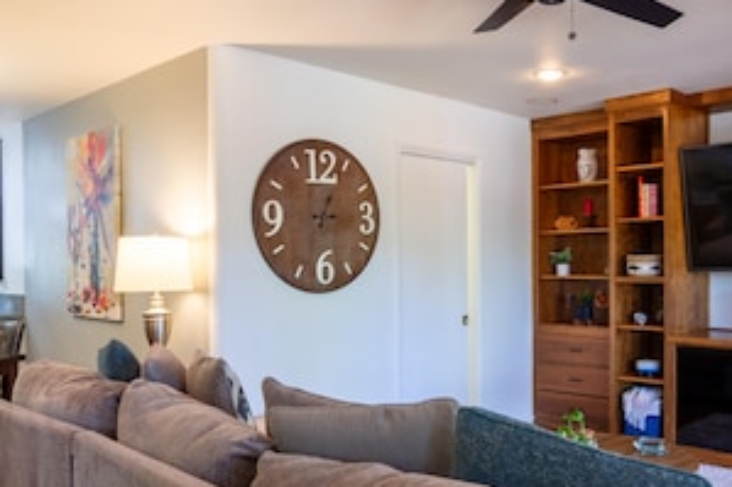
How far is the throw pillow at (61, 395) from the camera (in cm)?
230.0
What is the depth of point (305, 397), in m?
1.871
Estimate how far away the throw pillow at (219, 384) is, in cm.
226.2
